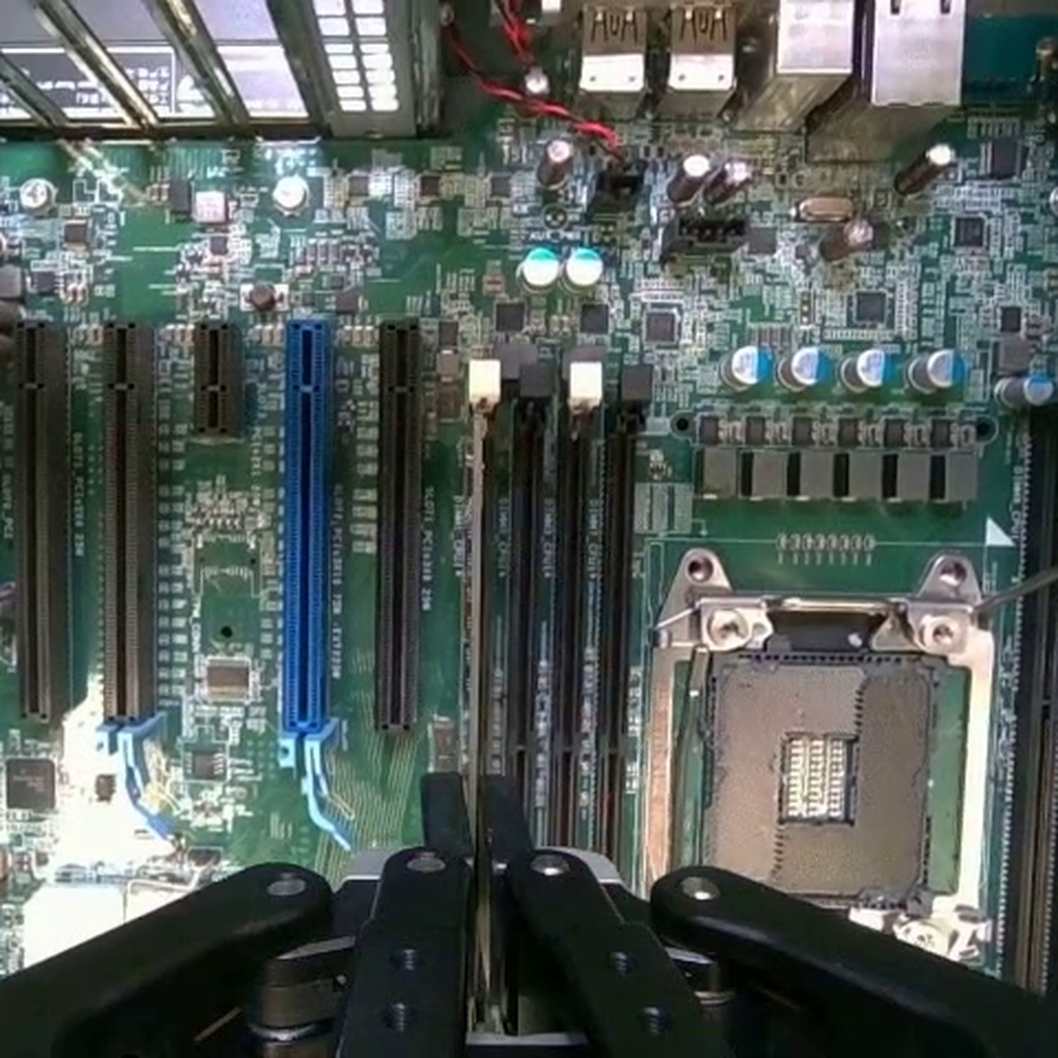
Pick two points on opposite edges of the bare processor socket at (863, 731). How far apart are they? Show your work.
Physical span ≈ 7.5 cm
Edge pixels: (651, 730), (986, 733)
Span in pixels = √((986 - 651)² + (733 - 730)²) = 335 px
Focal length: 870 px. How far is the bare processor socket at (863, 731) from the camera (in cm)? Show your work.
Distance = focal length × physical span / span in pixels = 870 × 7.5 / 335 = 19.5 cm
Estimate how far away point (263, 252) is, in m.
0.196
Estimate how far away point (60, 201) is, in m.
0.197
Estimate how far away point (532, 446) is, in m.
0.190
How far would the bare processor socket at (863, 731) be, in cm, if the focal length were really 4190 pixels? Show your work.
Distance = focal length × physical span / span in pixels = 4190 × 7.5 / 335 = 93.8 cm
